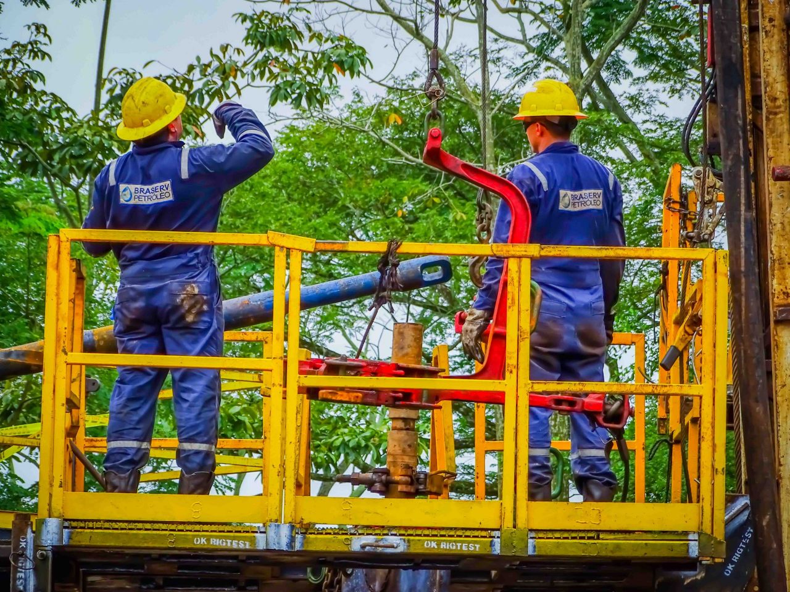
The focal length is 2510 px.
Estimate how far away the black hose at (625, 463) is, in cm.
1224.2
